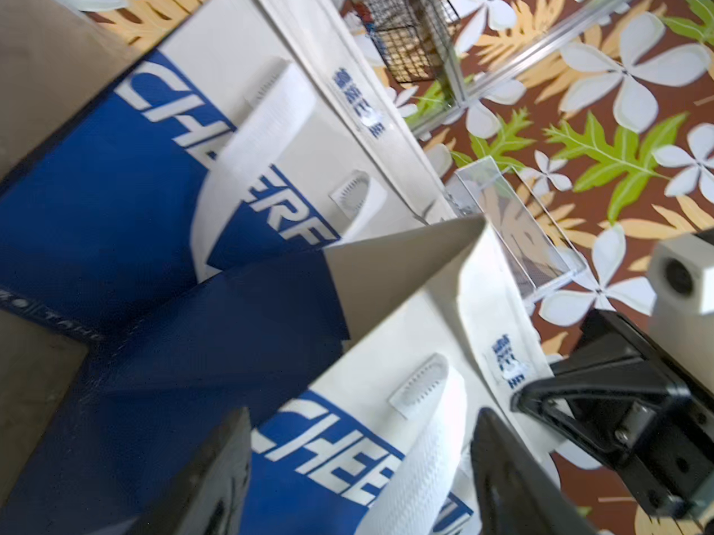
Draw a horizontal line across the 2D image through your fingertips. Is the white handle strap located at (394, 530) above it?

no

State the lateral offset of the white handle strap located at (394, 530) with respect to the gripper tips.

right by 1.1 cm

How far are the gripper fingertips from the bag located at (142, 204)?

19.4 cm

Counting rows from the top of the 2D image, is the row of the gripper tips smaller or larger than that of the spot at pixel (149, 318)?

larger

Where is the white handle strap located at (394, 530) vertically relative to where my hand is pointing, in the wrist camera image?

down by 7.8 cm

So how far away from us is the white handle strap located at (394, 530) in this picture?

14.5 cm

